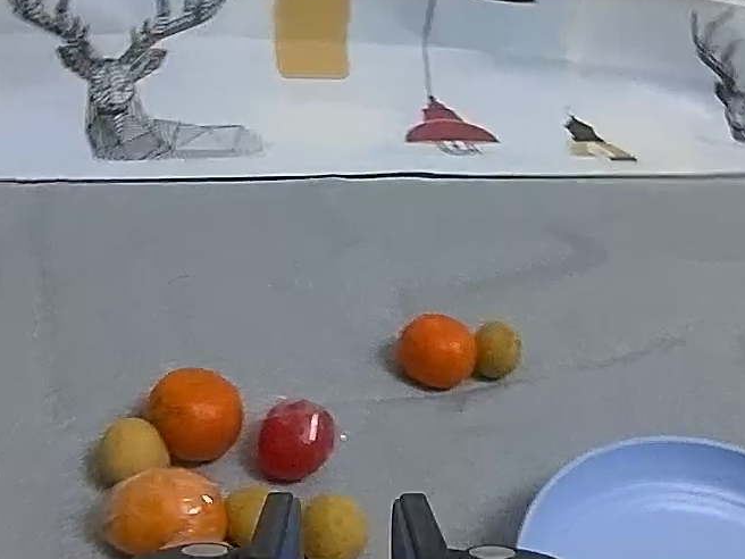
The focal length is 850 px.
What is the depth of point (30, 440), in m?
0.32
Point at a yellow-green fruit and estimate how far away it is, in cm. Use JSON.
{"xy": [127, 450], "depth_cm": 30.1}
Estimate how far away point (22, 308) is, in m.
0.39
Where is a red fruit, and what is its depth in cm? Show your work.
Location: (298, 434)
Edge pixels: (296, 400), (296, 481)
Size in pixels = 481 - 400 = 81 px
Physical size: about 3.2 cm
Distance = focal length * physical size / size in pixels = 850 * 3.2 / 81 = 33.6 cm
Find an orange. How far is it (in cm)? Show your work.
Location: (197, 409)
Edge pixels: (169, 372), (224, 451)
Size in pixels = sqrt((224 - 169)^2 + (451 - 372)^2) = 96 px
Physical size: about 3.8 cm
Distance = focal length * physical size / size in pixels = 850 * 3.8 / 96 = 33.6 cm
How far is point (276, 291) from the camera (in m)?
0.44
